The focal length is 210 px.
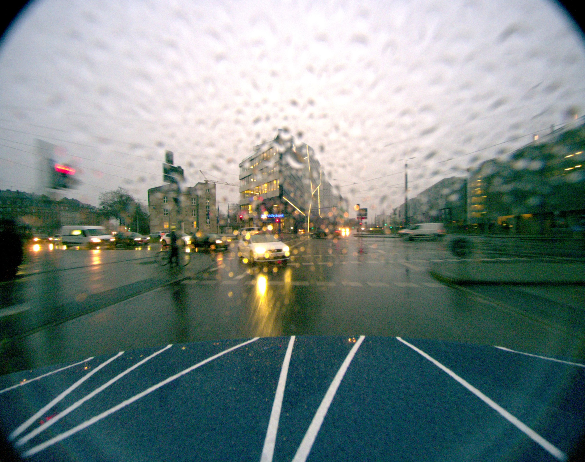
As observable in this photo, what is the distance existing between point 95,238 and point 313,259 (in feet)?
78.1

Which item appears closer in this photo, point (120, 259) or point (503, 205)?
point (120, 259)

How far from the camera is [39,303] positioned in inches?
195

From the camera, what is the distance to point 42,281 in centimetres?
416

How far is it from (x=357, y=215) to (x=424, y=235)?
18.6 m

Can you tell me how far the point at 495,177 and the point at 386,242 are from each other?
3342 inches

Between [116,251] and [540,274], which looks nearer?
[540,274]

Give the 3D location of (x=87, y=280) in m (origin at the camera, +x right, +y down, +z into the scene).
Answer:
(-7.11, 1.64, 7.07)

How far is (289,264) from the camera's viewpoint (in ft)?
32.2

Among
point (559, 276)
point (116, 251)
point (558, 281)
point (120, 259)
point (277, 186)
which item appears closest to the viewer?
point (558, 281)

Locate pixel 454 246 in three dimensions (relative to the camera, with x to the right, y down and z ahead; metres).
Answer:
(4.89, 0.40, 6.24)

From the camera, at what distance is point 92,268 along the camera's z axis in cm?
932

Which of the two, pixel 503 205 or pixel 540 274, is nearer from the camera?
pixel 540 274

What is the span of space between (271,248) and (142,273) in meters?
5.27

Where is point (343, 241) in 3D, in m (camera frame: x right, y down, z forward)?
(5.55, 0.89, 23.02)

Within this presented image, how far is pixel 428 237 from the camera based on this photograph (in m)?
22.5

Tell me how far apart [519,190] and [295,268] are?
8491 centimetres

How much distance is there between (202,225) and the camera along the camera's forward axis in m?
61.7

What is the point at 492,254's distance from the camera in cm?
1098

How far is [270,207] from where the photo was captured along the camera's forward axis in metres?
59.0

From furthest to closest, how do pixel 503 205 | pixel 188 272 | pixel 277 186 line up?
pixel 503 205
pixel 277 186
pixel 188 272

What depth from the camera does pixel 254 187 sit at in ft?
172

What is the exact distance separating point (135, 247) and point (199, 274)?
20.0 meters
